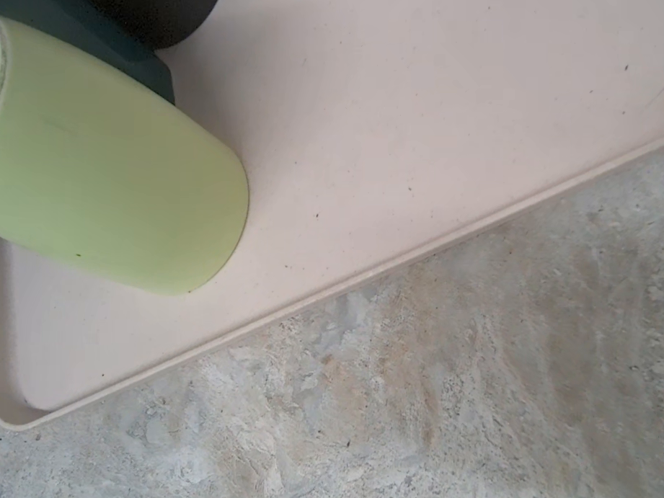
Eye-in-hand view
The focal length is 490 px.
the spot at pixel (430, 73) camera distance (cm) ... 22.6
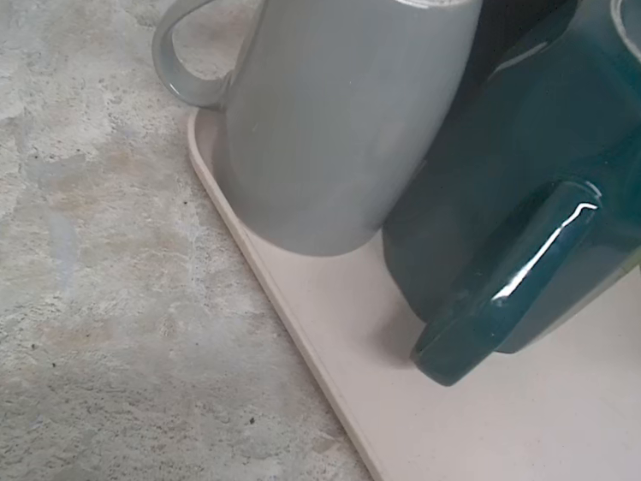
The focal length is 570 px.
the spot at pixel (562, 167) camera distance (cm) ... 17.7
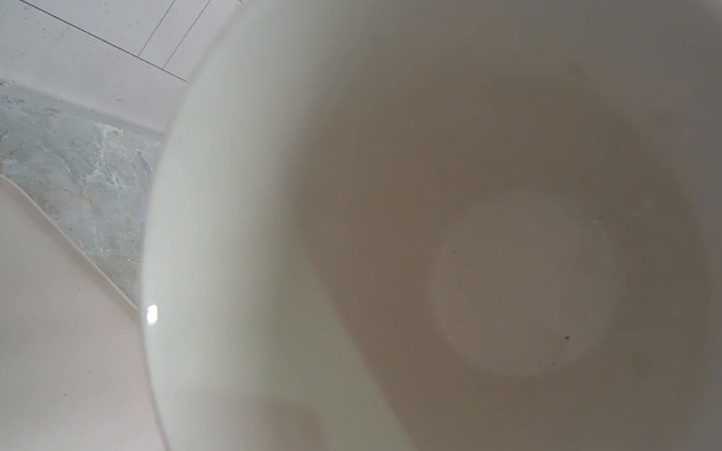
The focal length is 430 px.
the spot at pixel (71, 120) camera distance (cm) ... 48.3
